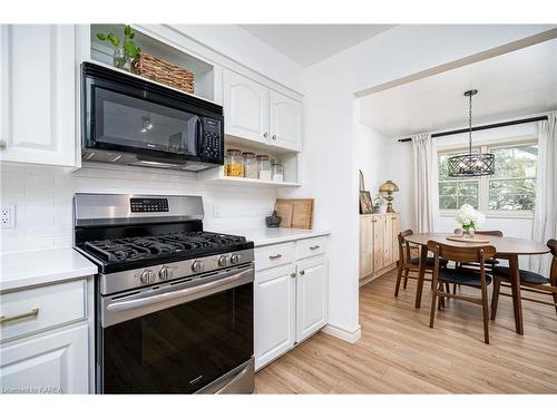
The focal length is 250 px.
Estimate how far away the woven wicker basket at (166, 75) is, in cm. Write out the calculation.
Opposite edges: (132, 61), (194, 86)
Real size ~ 38.8 cm
Size in the image = sqrt((194 - 132)**2 + (86 - 61)**2) = 67 px
Depth = focal length * real size / size in the image = 250 * 38.8 / 67 = 144.8 cm
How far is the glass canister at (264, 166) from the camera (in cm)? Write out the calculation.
Opposite edges: (263, 154), (264, 180)
Real size ~ 22.5 cm
Size in the image = sqrt((264 - 263)**2 + (180 - 154)**2) = 26 px
Depth = focal length * real size / size in the image = 250 * 22.5 / 26 = 216.3 cm
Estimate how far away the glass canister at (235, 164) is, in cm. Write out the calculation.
Opposite edges: (234, 148), (234, 177)
Real size ~ 22.2 cm
Size in the image = 177 - 148 = 29 px
Depth = focal length * real size / size in the image = 250 * 22.2 / 29 = 191.4 cm
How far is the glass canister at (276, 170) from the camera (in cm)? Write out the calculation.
Opposite edges: (277, 159), (277, 181)
Real size ~ 20.3 cm
Size in the image = 181 - 159 = 22 px
Depth = focal length * real size / size in the image = 250 * 20.3 / 22 = 230.7 cm
